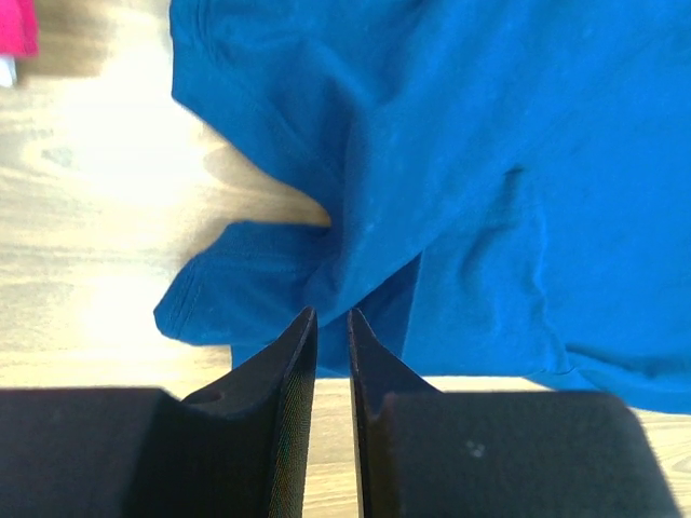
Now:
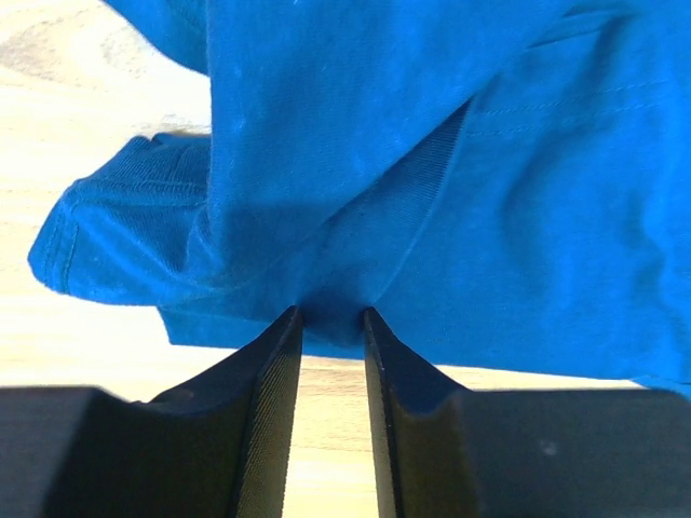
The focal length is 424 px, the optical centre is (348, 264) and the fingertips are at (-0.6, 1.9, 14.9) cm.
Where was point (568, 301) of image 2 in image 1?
[498, 326]
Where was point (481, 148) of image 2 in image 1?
[448, 234]
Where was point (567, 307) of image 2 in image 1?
[498, 330]
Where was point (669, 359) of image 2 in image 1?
[551, 359]
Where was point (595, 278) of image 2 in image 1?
[511, 312]
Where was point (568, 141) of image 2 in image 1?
[495, 233]
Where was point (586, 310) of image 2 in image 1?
[508, 331]
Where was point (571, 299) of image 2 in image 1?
[500, 325]
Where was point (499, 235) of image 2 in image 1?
[460, 287]
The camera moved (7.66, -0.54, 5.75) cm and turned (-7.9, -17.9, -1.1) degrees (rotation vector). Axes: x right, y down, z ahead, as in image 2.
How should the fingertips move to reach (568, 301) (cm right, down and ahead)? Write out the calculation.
Same point in image 1: (498, 326)
Lens distortion: small
Corrected for the turn = (498, 326) rotated by (7.9, 17.9, 1.1) degrees = (668, 277)
Shift in x = 668 - 568 = 100 px
Pixels from centre = 668 - 348 = 320 px
Depth = (focal length * move right - pixels from centre * move ahead) / shift = (424 * 7.66 - 320 * 5.75) / 100 = (3247.84 - 1840) / 100 = 1407.84 / 100 = 14.1 cm
Right of the camera = (x - centre x) * depth / focal length = (568 - 348) * 14.1 / 424 = 7.3 cm
Down from the camera = (y - centre y) * depth / focal length = (301 - 264) * 14.1 / 424 = 1.2 cm
Offset = (right, down, depth) - fingertips = (7.3, 1.2, 14.1) - (-0.6, 1.9, 14.9) = (7.9, -0.7, -0.8) cm
Between the fingers? no
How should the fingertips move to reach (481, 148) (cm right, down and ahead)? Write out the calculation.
Same point in image 1: (448, 234)
Lens distortion: small
Corrected for the turn = (448, 234) rotated by (7.9, 17.9, 1.1) degrees = (610, 169)
Shift in x = 610 - 481 = 129 px
Pixels from centre = 610 - 348 = 262 px
Depth = (focal length * move right - pixels from centre * move ahead) / shift = (424 * 7.66 - 262 * 5.75) / 129 = (3247.84 - 1506.5) / 129 = 1741.34 / 129 = 13.5 cm
Right of the camera = (x - centre x) * depth / focal length = (481 - 348) * 13.5 / 424 = 4.2 cm
Down from the camera = (y - centre y) * depth / focal length = (148 - 264) * 13.5 / 424 = -3.7 cm
Offset = (right, down, depth) - fingertips = (4.2, -3.7, 13.5) - (-0.6, 1.9, 14.9) = (4.8, -5.6, -1.4) cm
Between the fingers? no
